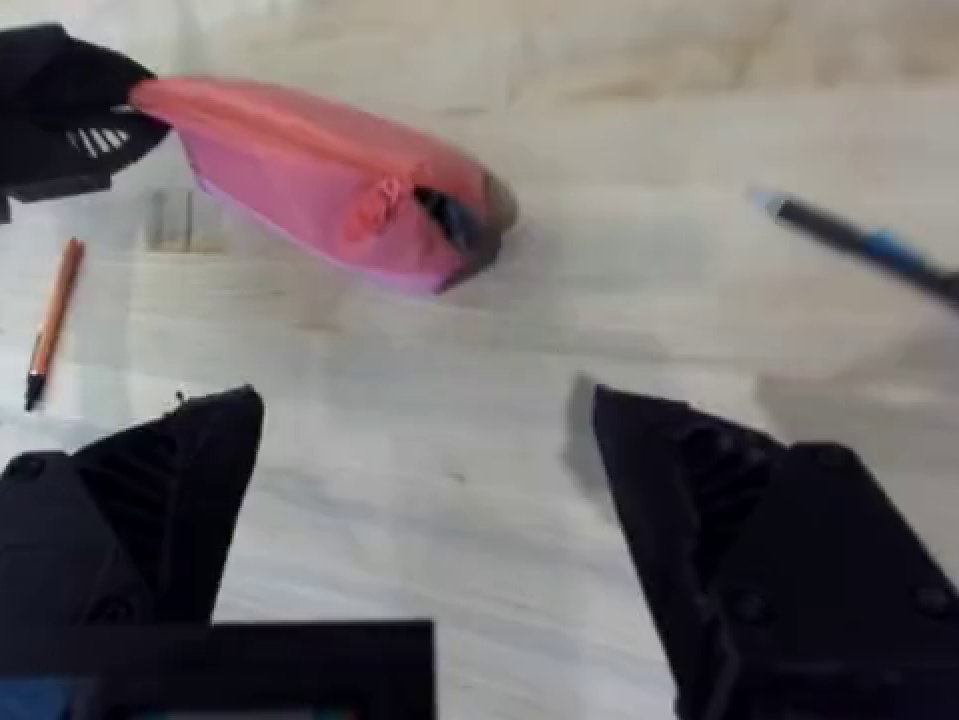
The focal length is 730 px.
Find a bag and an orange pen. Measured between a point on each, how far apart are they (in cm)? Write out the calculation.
Bag: at (322, 181), depth: about 36.8 cm
Orange pen: at (50, 319), depth: about 58.4 cm
Gap in the image plane: about 25.4 cm
Depth gap = 58.4 - 36.8 = 21.6 cm
Distance = sqrt(gap in the image plane^2 + depth gap^2) = sqrt(25.4^2 + 21.6^2) = 33.3 cm
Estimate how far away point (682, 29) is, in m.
0.37
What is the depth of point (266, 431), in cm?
48.2
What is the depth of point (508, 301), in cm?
40.3
